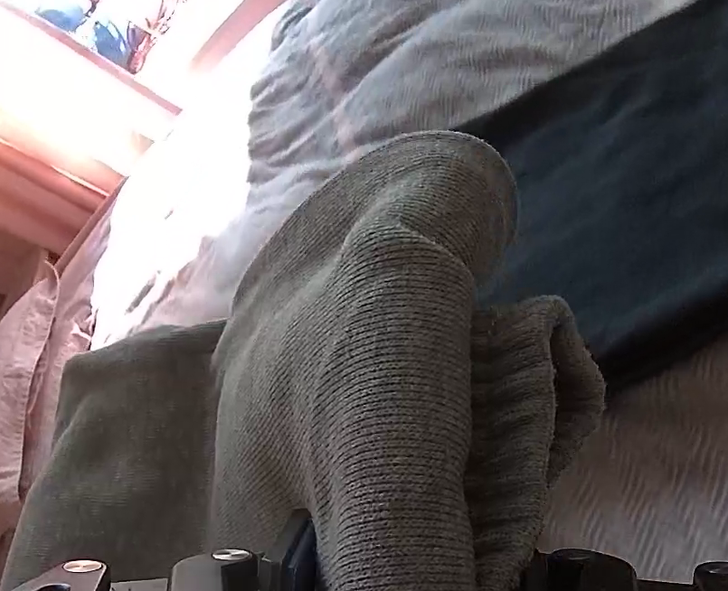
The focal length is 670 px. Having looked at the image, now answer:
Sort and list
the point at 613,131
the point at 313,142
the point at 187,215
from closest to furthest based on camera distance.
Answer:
the point at 613,131, the point at 313,142, the point at 187,215

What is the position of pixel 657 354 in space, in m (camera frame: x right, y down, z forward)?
(0.156, 0.029, 0.335)

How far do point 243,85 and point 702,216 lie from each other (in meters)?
0.86

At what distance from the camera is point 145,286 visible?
1.04 m

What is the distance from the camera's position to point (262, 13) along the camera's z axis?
169.6 centimetres

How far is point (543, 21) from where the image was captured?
0.55m

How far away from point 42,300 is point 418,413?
47.65 inches

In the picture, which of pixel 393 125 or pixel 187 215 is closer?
pixel 393 125

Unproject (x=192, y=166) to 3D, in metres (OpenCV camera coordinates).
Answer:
(-0.281, -0.214, 1.071)

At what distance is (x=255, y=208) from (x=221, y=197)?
131mm

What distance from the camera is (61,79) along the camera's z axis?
64.05 inches

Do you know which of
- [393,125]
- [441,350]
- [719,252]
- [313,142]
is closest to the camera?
[441,350]

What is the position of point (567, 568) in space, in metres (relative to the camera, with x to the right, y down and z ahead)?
(0.032, 0.042, 0.096)

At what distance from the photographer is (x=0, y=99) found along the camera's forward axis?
1.62 metres

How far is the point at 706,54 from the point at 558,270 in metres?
0.17

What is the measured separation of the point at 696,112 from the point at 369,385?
1.080 feet

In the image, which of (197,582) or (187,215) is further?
(187,215)

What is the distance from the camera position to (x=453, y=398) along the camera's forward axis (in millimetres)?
114

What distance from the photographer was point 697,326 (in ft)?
1.04

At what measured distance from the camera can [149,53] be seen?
2.08m

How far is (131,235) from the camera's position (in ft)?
3.84

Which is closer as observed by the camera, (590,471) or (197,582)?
(197,582)

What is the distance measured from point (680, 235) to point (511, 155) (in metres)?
0.16
